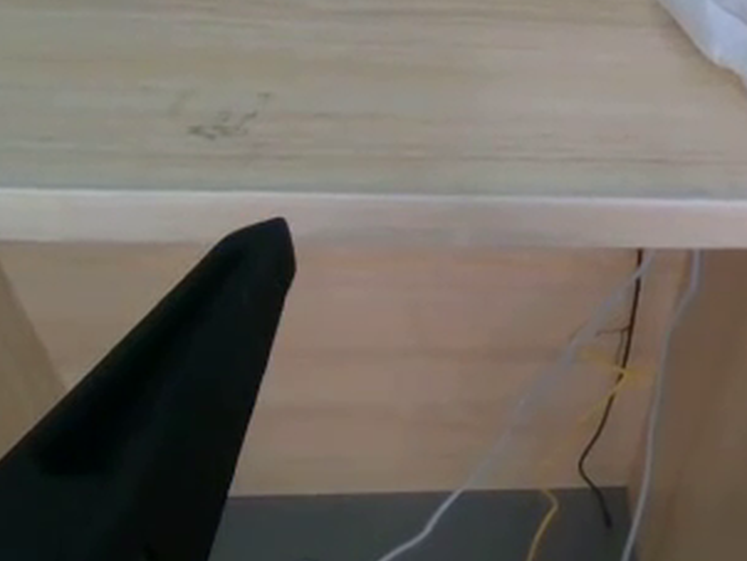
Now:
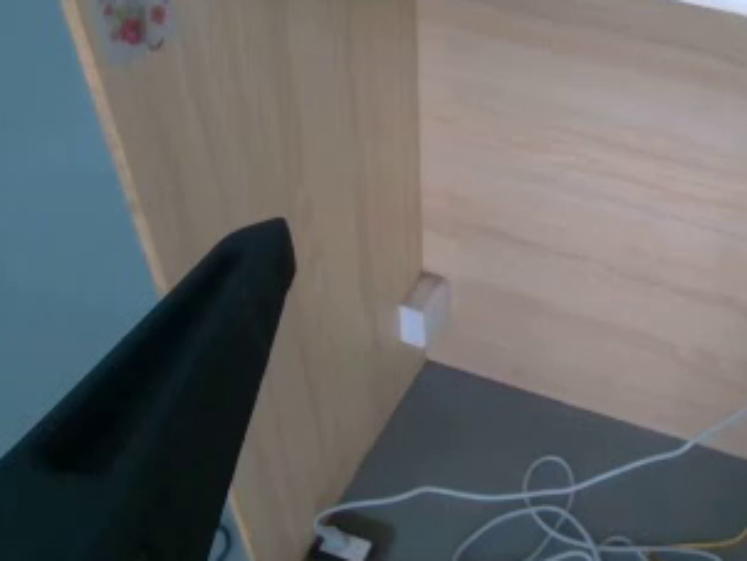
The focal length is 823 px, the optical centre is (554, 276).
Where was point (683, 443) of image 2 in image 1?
[447, 497]
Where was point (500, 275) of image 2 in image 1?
hidden
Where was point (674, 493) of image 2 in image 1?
[442, 556]
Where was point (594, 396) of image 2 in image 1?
[332, 478]
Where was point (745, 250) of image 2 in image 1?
[435, 298]
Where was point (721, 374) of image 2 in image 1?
[455, 422]
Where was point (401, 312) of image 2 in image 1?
hidden
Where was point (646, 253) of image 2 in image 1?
[330, 326]
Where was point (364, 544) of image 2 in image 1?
out of view
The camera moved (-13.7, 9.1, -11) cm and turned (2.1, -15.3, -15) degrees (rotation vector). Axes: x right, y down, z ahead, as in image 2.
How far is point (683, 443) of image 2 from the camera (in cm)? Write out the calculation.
Match in image 1: (447, 497)
Lens distortion: small
With the camera's turn undone = (447, 497) rotated by (-2.1, 15.3, 15) degrees = (608, 521)
Parallax in y = 521 − 443 = 78 px
Pixels from centre = 521 − 276 = 245 px
Depth = (focal length × move down − pixels from centre × move ahead) / parallax = (823 × 9.1 − 245 × (-11)) / 78 = (7489.3 − (-2695)) / 78 = 10184.3 / 78 = 130.6 cm
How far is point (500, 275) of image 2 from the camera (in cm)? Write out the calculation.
Match in image 1: hidden, so can't triangulate
Depth by eye ≈ 120.9 cm
